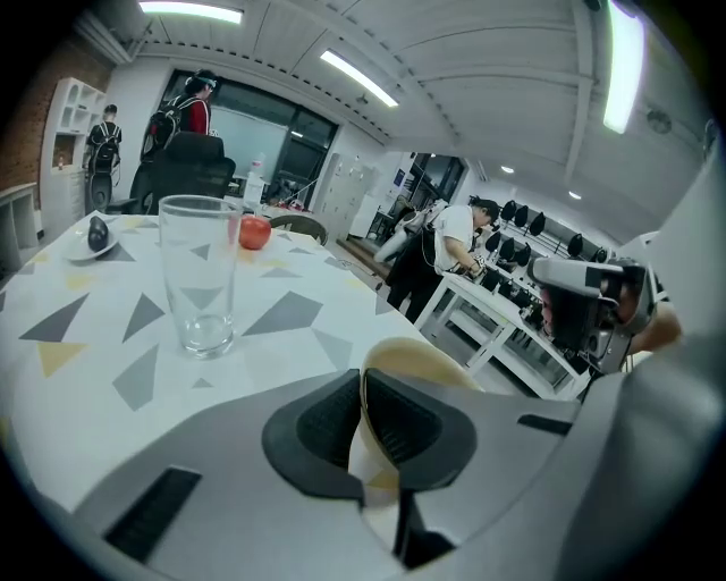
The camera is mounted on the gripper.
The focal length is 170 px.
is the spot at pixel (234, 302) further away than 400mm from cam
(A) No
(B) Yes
(A)

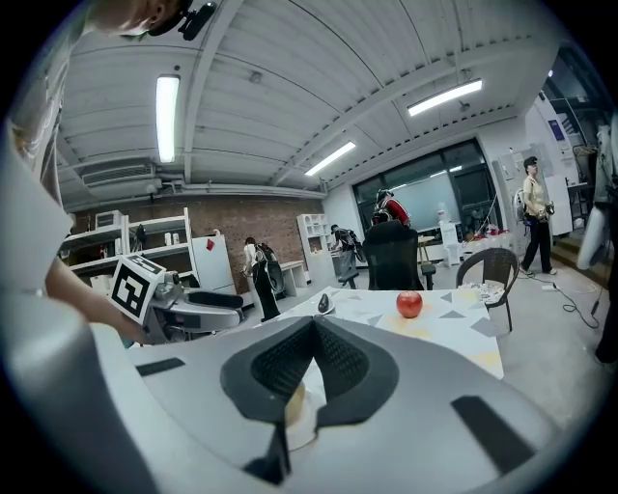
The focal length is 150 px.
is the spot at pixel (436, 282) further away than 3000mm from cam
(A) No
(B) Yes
(A)

